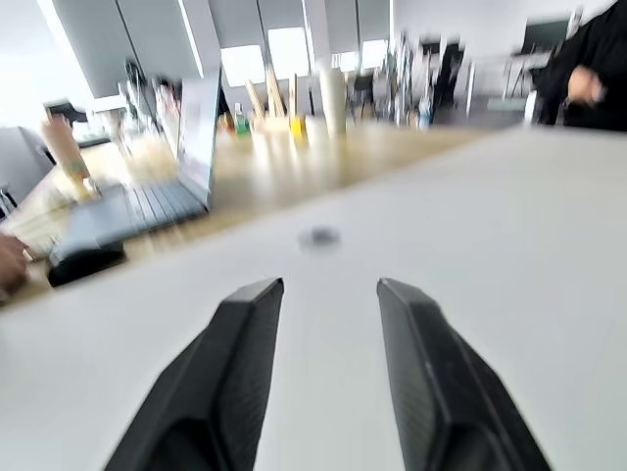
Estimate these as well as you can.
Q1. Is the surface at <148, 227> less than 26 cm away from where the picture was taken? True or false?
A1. false

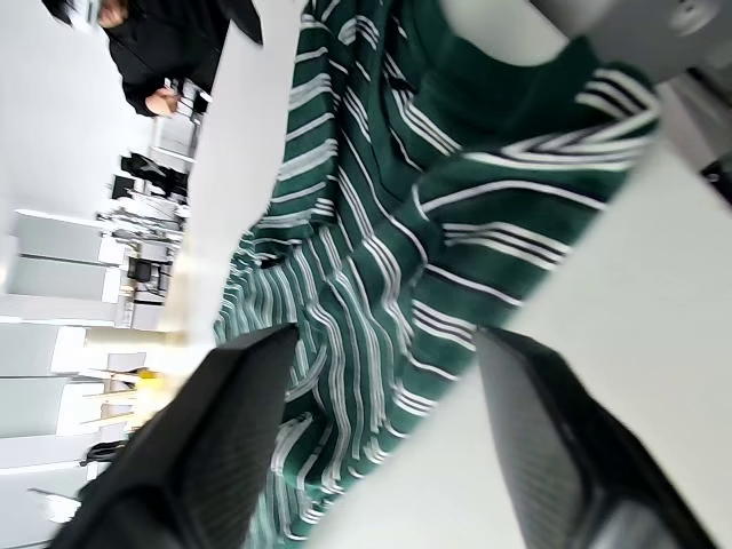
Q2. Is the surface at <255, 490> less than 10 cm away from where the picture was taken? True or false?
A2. true

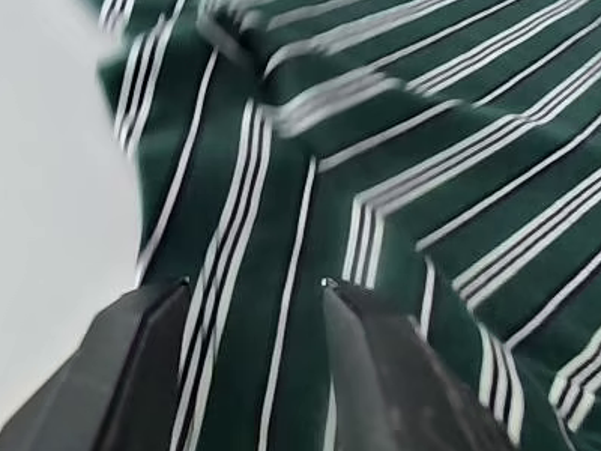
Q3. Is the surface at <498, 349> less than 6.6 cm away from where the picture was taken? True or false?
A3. false

